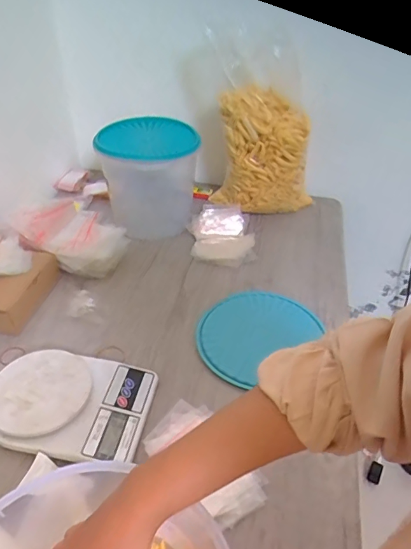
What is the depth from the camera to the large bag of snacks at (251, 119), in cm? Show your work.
Edges: (255, 34), (260, 213)
Actual size across the line of sight: about 37.1 cm
Size in the image = sqrt((260 - 255)^2 + (213 - 34)^2) = 179 px
Focal length: about 430 px
Distance = focal length * actual size / size in the image = 430 * 37.1 / 179 = 89.1 cm
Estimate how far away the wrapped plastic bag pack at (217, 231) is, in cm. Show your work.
Edges: (191, 234), (254, 234)
Actual size across the line of sight: about 12.9 cm
Size in the image = 254 - 191 = 63 px
Distance = focal length * actual size / size in the image = 430 * 12.9 / 63 = 88.0 cm
